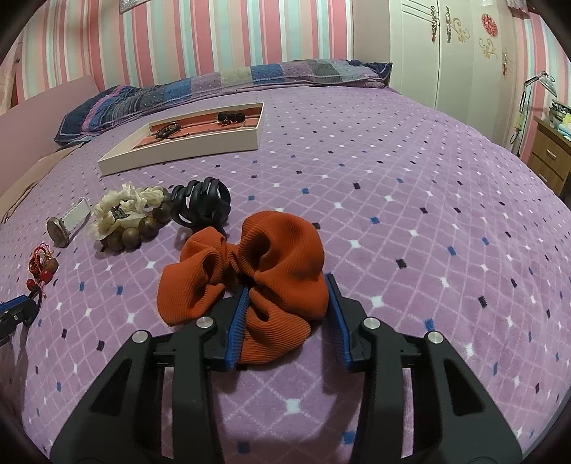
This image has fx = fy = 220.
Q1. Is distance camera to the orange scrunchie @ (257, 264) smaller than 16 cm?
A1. yes

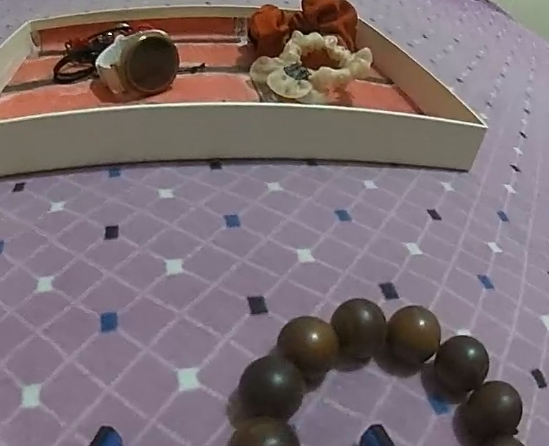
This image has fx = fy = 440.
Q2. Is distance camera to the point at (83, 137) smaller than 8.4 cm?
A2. no

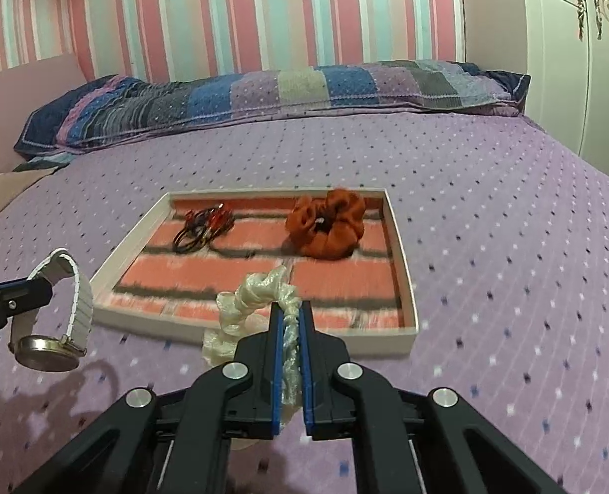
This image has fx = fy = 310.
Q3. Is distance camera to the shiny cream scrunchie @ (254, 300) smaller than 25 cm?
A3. yes

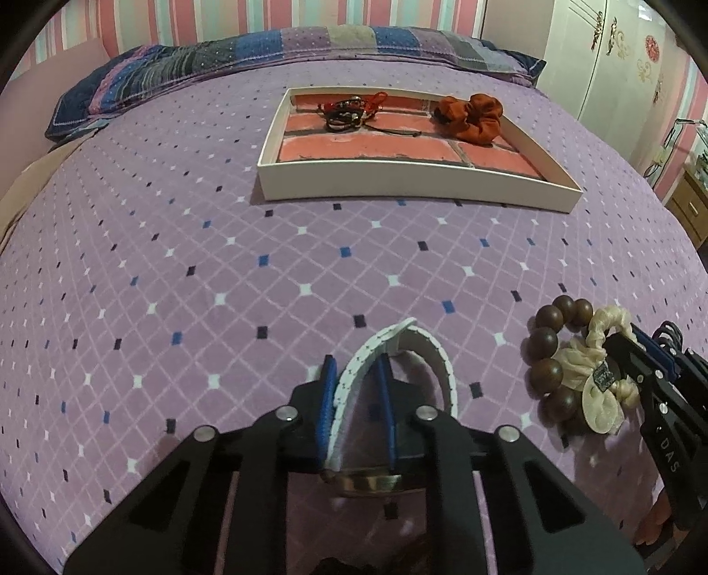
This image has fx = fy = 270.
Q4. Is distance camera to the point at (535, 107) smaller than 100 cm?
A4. yes

